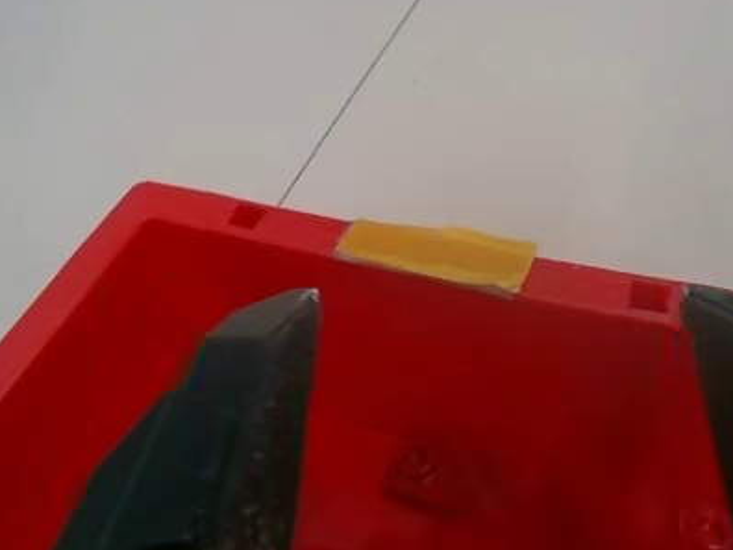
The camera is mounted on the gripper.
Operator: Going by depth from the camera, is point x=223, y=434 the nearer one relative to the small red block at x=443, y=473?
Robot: yes
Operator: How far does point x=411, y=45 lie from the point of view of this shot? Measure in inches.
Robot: 12.8 inches
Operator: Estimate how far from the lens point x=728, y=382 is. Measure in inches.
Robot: 3.2 inches
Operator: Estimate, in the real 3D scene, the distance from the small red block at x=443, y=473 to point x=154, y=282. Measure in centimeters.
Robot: 8.4 centimeters
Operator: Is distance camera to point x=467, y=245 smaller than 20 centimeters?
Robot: yes
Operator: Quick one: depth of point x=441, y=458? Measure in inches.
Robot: 7.3 inches
